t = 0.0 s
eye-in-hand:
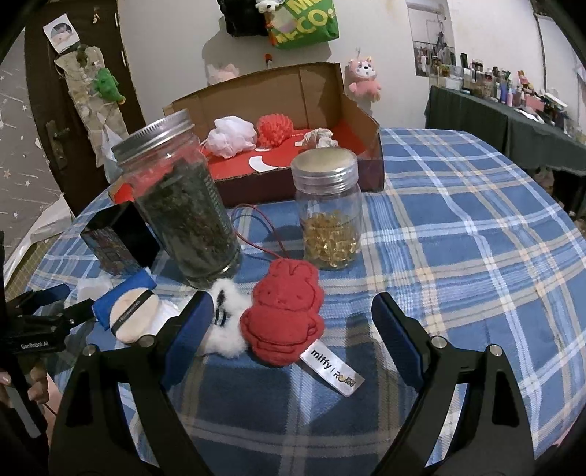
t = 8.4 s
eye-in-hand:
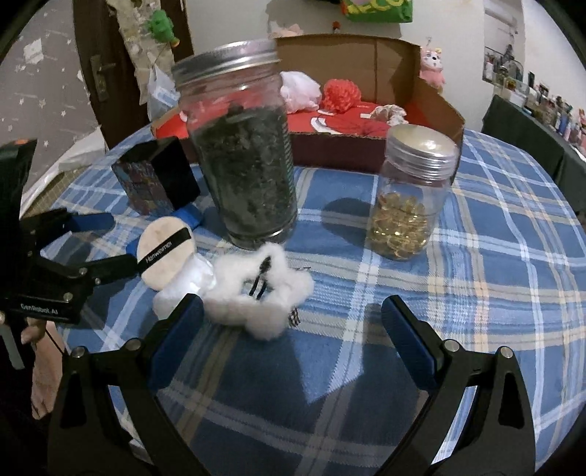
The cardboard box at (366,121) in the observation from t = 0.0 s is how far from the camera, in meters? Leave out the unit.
0.220
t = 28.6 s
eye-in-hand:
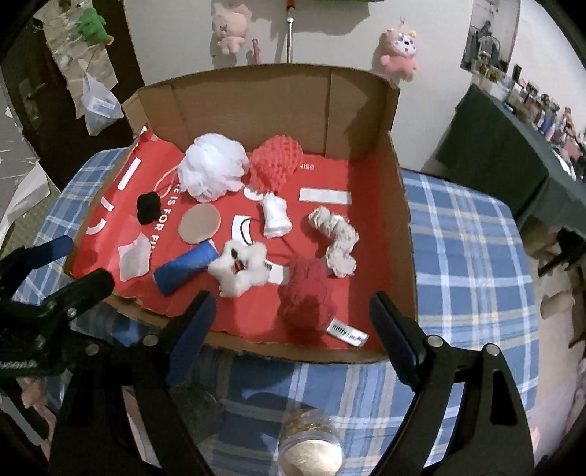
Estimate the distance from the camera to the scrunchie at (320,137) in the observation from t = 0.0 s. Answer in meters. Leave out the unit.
0.288
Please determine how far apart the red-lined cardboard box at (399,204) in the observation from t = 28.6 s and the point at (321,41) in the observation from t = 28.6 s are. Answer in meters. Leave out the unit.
0.998
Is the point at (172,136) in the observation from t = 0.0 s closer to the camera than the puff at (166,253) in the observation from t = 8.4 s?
Yes
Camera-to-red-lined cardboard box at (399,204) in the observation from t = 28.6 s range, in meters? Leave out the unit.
0.185
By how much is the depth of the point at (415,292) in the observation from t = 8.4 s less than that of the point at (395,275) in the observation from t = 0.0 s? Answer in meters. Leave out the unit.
0.027
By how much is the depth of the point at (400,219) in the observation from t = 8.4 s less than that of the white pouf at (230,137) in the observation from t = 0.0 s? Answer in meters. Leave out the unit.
0.227
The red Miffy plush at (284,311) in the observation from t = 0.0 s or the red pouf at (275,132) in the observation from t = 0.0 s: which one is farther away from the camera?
red pouf
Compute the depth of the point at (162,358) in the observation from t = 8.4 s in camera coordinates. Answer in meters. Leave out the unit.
0.062
